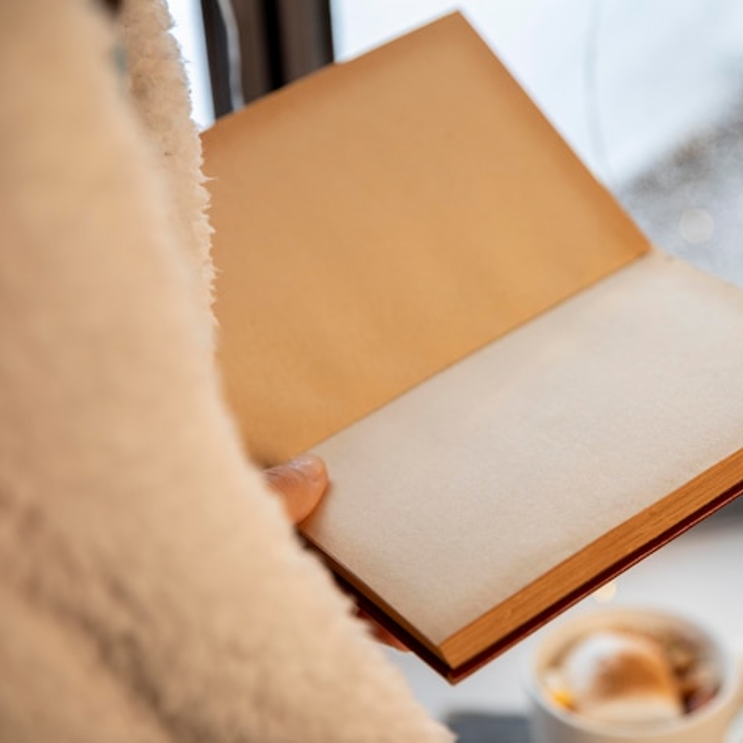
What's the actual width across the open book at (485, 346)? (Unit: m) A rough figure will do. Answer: 0.24 m.
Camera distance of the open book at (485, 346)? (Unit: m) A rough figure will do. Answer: 0.73 m.
